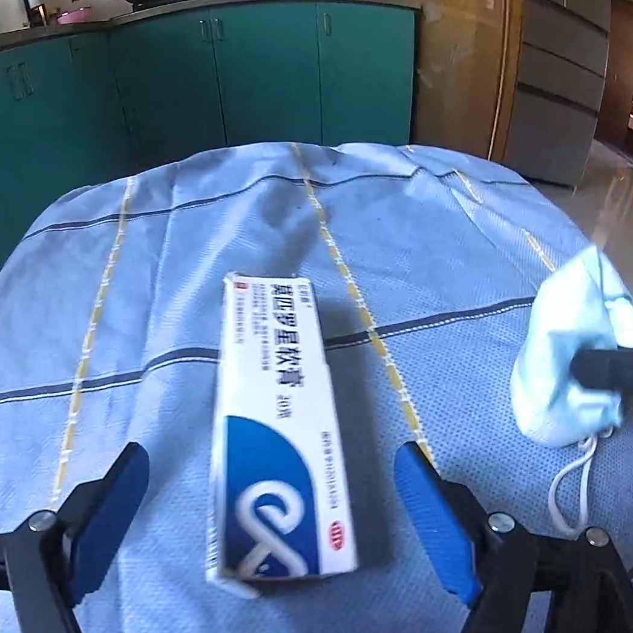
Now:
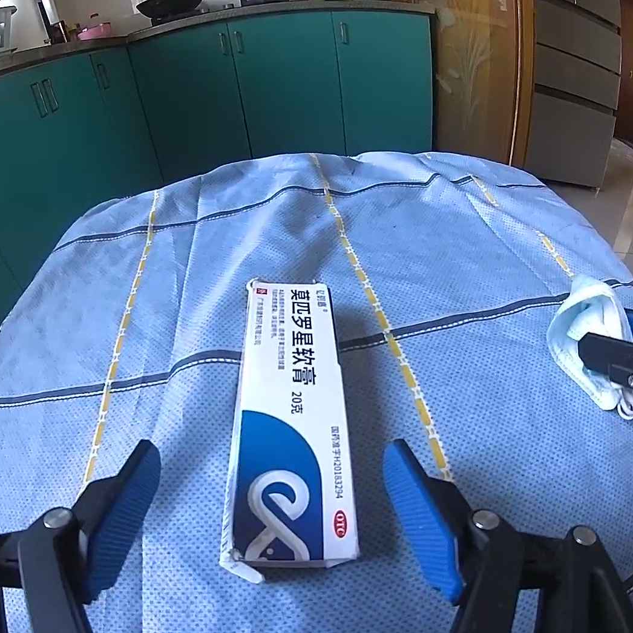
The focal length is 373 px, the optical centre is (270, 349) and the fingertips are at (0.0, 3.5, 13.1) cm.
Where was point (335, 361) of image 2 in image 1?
[323, 362]
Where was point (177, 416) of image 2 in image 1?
[152, 419]
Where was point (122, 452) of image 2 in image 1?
[96, 456]
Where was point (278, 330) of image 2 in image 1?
[260, 328]
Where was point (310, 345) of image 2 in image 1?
[295, 344]
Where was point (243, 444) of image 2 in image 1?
[230, 452]
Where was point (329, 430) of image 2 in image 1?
[320, 436]
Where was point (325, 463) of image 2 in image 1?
[317, 471]
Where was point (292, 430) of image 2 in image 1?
[281, 436]
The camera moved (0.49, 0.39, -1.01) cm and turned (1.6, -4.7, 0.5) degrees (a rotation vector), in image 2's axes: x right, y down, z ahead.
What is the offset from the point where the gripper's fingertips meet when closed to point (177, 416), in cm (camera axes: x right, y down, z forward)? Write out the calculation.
Same point in image 1: (152, 419)
Lens distortion: too large to triangulate
Estimated depth ≈ 16.0 cm
Right of the camera ≈ -4.1 cm
Down from the camera ≈ 3.0 cm
From the fingertips = (right, down, depth) - fingertips = (-4.1, 3.0, 16.0) - (0.0, 3.5, 13.1) = (-4.1, -0.5, 2.9) cm
If I closed now, would that point be between the fingertips? no
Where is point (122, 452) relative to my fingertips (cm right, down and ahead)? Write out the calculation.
Same point in image 1: (96, 456)
Lens distortion: too large to triangulate
Estimated depth ≈ 15.4 cm
Right of the camera ≈ -6.7 cm
Down from the camera ≈ 4.6 cm
From the fingertips = (right, down, depth) - fingertips = (-6.7, 4.6, 15.4) - (0.0, 3.5, 13.1) = (-6.7, 1.1, 2.3) cm
If I closed now, would that point be between the fingertips? no
